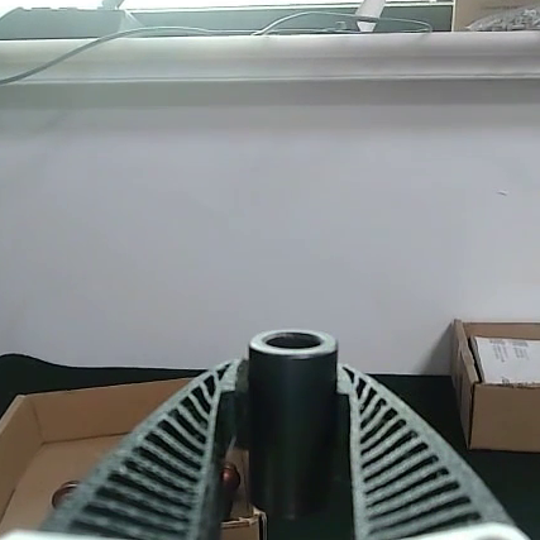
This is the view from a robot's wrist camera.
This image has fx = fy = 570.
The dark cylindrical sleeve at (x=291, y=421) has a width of eighteen millimetres.
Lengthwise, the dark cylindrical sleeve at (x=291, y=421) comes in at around forty-one millimetres.
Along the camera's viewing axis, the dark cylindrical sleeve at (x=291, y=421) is one hundred twenty millimetres out.
